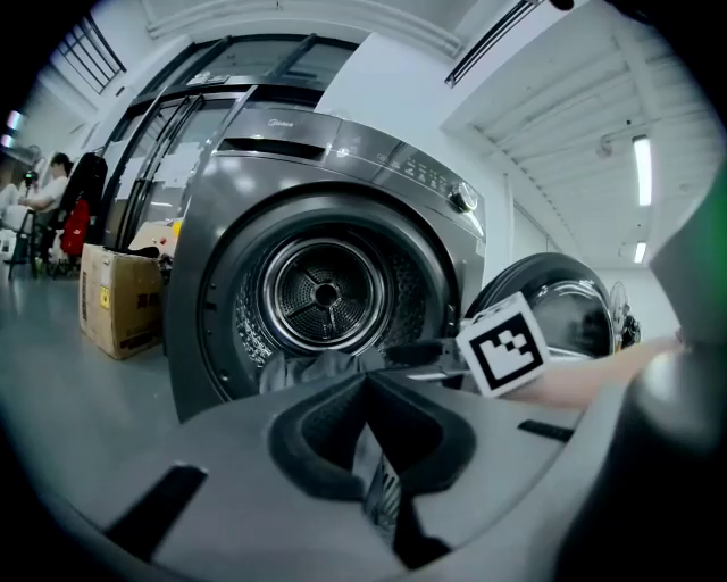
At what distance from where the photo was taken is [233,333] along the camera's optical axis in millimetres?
229

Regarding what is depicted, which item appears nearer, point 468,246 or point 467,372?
point 467,372

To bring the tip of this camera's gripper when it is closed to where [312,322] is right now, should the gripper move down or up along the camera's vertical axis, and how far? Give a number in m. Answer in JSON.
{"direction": "down", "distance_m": 0.091}

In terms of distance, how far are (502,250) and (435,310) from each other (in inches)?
77.69

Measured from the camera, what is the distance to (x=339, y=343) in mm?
748

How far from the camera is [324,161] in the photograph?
230mm

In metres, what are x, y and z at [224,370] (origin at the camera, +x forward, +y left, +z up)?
(0.220, 0.230, -0.133)

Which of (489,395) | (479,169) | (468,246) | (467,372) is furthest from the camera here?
(479,169)

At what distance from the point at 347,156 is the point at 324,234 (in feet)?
1.560

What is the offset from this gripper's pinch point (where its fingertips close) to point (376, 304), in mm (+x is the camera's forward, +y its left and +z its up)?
(675, -50, -15)

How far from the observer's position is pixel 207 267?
7.83 inches

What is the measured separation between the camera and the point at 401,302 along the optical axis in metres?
0.731

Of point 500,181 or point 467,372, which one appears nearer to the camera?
point 467,372

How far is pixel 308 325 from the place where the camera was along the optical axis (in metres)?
0.720

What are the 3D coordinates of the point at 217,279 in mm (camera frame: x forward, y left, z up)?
(212, 221, 15)

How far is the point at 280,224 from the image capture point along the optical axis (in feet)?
0.768

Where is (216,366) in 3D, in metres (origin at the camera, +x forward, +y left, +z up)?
(0.215, 0.242, -0.127)

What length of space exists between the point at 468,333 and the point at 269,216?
0.291 meters

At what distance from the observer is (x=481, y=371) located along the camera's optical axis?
120mm

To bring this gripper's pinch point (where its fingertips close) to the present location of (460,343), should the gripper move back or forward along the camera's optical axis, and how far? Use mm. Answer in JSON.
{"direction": "forward", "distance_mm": 23}

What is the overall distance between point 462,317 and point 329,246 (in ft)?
1.894

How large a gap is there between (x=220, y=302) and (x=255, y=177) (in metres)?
0.197

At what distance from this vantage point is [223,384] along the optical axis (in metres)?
0.217

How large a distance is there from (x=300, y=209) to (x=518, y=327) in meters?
0.301

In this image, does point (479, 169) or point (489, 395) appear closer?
point (489, 395)

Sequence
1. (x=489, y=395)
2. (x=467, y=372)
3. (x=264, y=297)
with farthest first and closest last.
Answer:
(x=264, y=297)
(x=467, y=372)
(x=489, y=395)

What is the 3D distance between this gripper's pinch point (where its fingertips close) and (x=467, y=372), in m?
0.092
